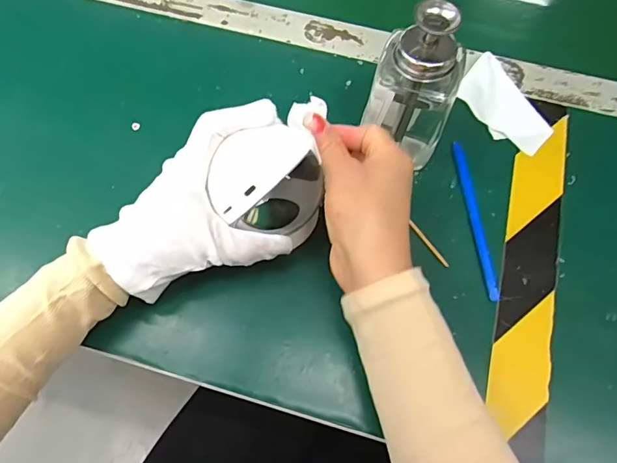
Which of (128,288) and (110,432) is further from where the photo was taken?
(110,432)

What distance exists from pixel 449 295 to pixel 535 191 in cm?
11.5

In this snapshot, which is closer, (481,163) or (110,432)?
(481,163)

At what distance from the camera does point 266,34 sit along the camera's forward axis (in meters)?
0.43

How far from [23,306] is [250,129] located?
16.8cm

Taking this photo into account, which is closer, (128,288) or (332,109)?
(128,288)

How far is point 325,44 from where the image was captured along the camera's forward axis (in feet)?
1.39

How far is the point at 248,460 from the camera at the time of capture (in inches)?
17.82

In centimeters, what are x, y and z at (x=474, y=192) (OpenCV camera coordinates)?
(13.0, -3.1, 35.9)

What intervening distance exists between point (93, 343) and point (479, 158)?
31.8 centimetres

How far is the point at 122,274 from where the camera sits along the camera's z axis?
0.28 meters

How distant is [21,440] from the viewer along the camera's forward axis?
0.99m

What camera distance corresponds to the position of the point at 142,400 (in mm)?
1031

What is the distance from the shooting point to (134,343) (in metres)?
0.31

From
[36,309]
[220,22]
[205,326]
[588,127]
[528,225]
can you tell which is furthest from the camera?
[220,22]

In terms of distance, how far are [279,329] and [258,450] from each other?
211 millimetres

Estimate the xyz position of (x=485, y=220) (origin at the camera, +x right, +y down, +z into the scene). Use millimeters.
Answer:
(135, -8, 348)

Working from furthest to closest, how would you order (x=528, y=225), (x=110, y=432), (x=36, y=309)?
(x=110, y=432)
(x=528, y=225)
(x=36, y=309)

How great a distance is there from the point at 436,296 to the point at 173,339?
7.31 inches

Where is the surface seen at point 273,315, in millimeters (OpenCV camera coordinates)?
(-24, 58, 316)

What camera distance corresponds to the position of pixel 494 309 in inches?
12.51

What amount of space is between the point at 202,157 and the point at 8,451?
3.402ft

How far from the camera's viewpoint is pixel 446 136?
0.38m
